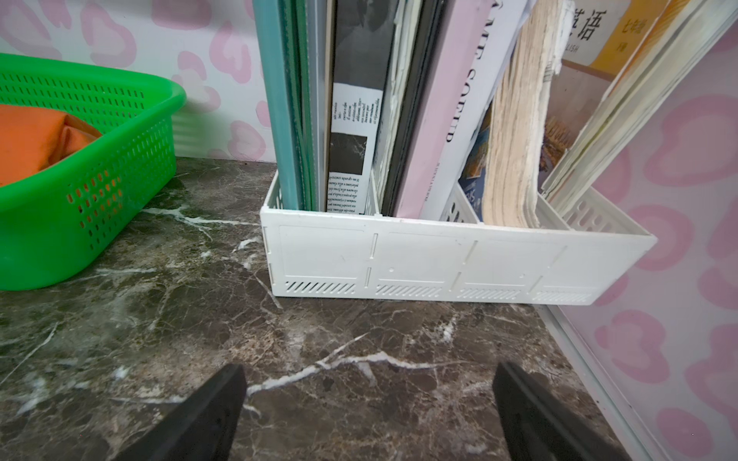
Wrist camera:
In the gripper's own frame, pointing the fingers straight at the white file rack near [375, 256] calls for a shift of 5 millimetres to the right and 23 millimetres down.
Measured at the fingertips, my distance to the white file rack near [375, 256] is 119 millimetres.
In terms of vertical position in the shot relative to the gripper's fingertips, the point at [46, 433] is further down.
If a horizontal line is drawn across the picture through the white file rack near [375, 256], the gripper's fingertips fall below it.
